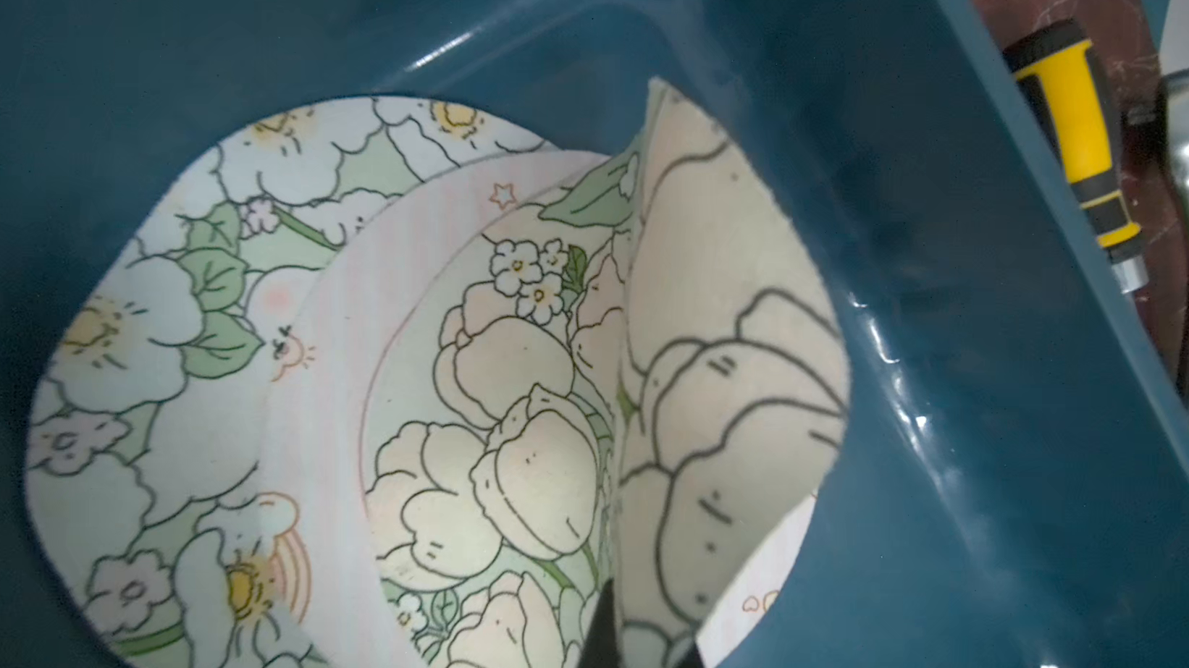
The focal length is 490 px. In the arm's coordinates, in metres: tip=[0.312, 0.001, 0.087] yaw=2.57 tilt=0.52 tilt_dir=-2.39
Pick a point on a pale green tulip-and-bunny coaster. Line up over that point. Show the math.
Pale green tulip-and-bunny coaster: at (442, 373)
Where the gripper would land: (638, 603)
Error right in the picture ≈ -0.052 m
Error up in the picture ≈ 0.039 m
Picture right, in the arm's axes = (cos(yaw), sin(yaw)) = (cos(2.57), sin(2.57)) = (-0.841, 0.541)
Picture up, in the arm's axes = (-sin(yaw), cos(yaw)) = (-0.541, -0.841)
Move = error right × picture right + error up × picture up = -0.052 × (-0.841, 0.541) + 0.039 × (-0.541, -0.841) = (0.023, -0.061) m
Target = tip + move = (0.312, 0.001) + (0.023, -0.061) = (0.335, -0.060) m
Distance to move = √(0.023² + (-0.061)²) = 0.065 m
Lined up already (within 0.02 m)? 0.065 ≥ 0.02, so no
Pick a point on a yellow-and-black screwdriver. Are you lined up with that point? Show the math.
Yellow-and-black screwdriver: at (1056, 65)
Where the gripper would land: (638, 603)
Error right in the picture ≈ 0.148 m
Error up in the picture ≈ 0.136 m
Picture right, in the arm's axes = (cos(yaw), sin(yaw)) = (cos(2.57), sin(2.57)) = (-0.841, 0.541)
Picture up, in the arm's axes = (-sin(yaw), cos(yaw)) = (-0.541, -0.841)
Move = error right × picture right + error up × picture up = 0.148 × (-0.841, 0.541) + 0.136 × (-0.541, -0.841) = (-0.198, -0.034) m
Target = tip + move = (0.312, 0.001) + (-0.198, -0.034) = (0.114, -0.033) m
Distance to move = √((-0.198)² + (-0.034)²) = 0.201 m
Lined up (within 0.02 m)? 0.201 ≥ 0.02, so no
